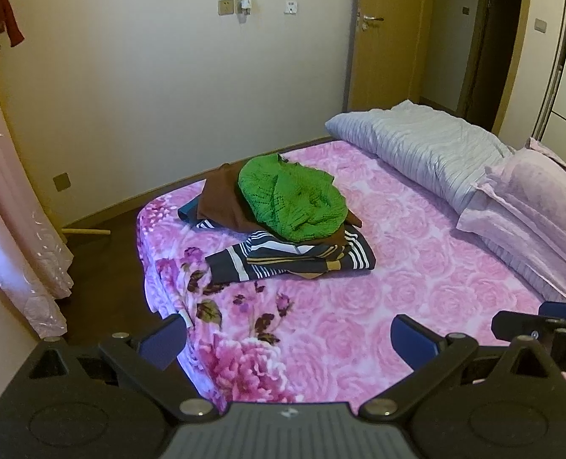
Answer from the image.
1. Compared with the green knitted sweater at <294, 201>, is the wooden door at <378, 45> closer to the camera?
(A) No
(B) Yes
(A) No
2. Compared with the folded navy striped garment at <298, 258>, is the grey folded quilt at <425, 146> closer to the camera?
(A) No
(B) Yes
(A) No
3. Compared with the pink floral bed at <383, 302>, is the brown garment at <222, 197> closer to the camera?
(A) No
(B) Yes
(A) No
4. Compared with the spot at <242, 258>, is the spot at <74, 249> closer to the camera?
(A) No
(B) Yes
(A) No
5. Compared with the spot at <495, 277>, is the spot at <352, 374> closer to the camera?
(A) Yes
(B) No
(A) Yes
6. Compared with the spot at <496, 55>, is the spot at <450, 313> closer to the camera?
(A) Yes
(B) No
(A) Yes
